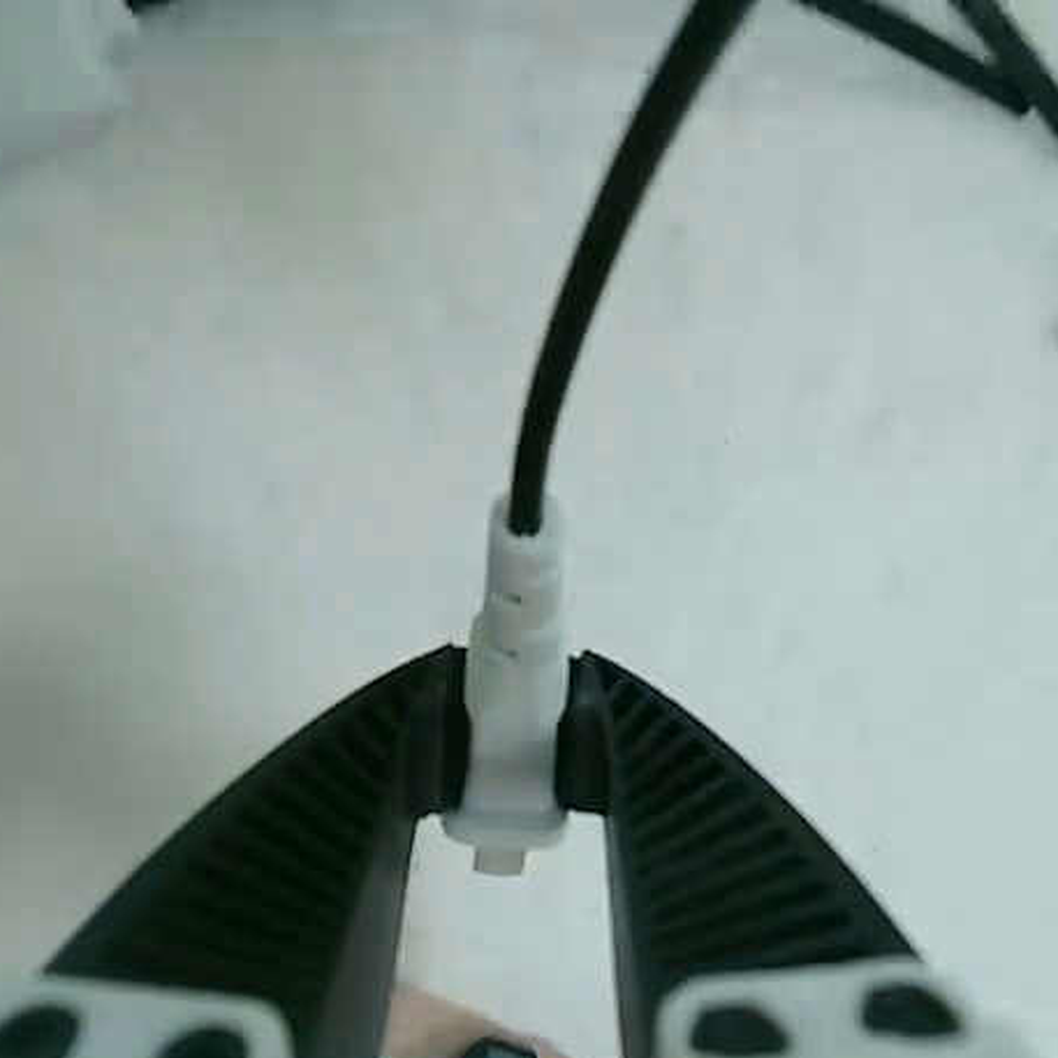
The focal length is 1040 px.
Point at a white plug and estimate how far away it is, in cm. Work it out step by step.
Location: (510, 816)
Opposite edges: (465, 679), (566, 694)
Apparent size = √((566 − 465)² + (694 − 679)²) = 102 px
Physical size ≈ 1.2 cm
Depth = focal length × physical size / apparent size = 1040 × 1.2 / 102 = 12.2 cm
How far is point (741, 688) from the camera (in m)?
0.222
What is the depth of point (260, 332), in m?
0.197
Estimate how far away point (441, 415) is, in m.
0.203
